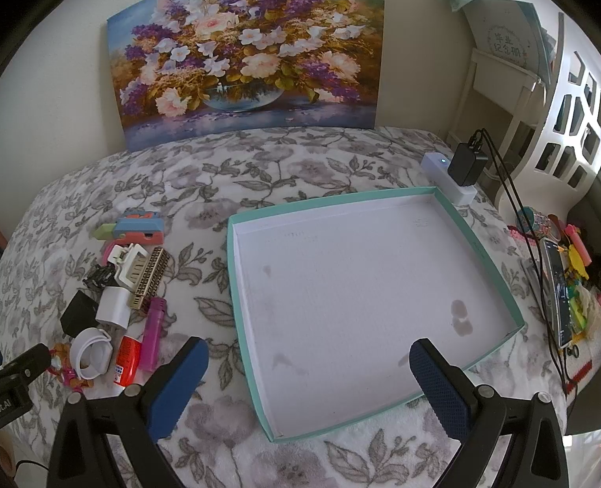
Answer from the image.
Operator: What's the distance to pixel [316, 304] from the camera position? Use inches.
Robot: about 9.0 in
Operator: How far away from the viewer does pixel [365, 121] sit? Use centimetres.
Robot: about 47.0 cm
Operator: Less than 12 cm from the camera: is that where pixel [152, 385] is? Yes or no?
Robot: yes
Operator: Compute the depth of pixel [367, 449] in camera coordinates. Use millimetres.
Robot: about 142 mm
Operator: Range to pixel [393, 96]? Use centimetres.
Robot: about 48.8 cm
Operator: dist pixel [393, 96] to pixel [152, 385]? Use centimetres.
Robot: about 66.0 cm
